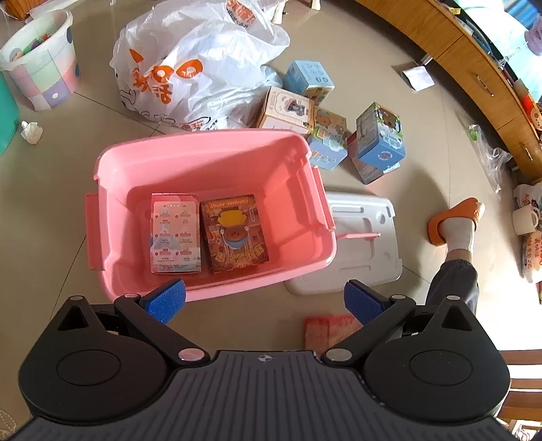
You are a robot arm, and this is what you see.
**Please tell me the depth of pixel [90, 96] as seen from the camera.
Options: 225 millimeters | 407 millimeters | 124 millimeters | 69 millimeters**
407 millimeters

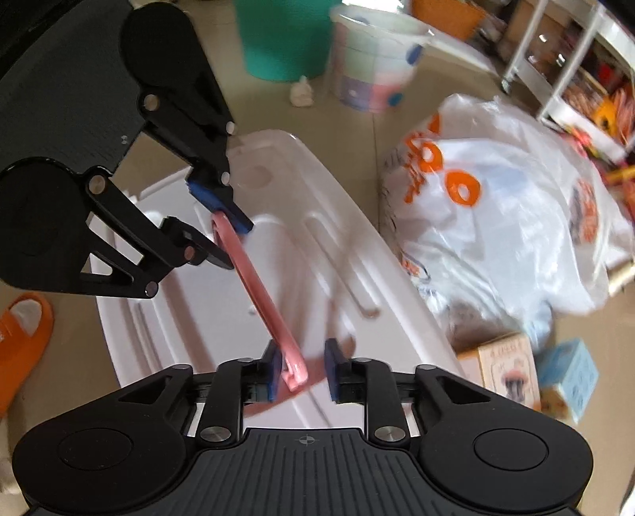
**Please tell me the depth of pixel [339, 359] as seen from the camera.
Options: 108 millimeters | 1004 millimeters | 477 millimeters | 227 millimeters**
108 millimeters

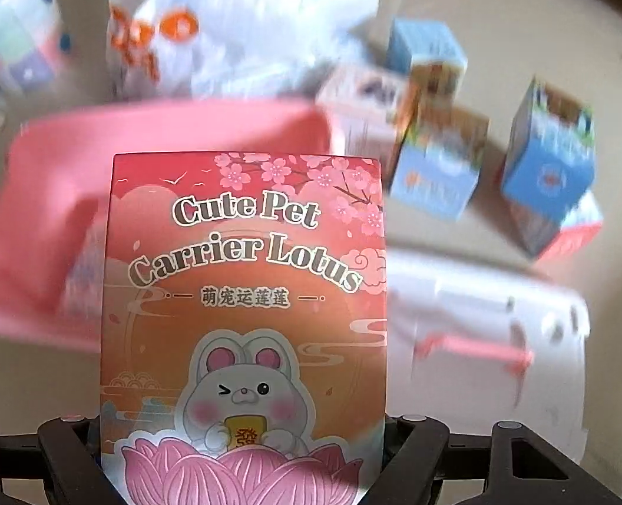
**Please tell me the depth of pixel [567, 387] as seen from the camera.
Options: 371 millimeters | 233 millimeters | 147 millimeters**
371 millimeters

